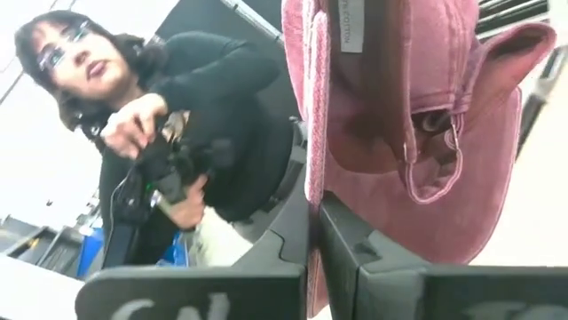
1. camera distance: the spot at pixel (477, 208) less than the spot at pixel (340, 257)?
No.
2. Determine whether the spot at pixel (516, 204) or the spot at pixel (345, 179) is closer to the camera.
That's the spot at pixel (345, 179).
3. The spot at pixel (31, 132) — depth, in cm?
Roughly 266.6 cm.
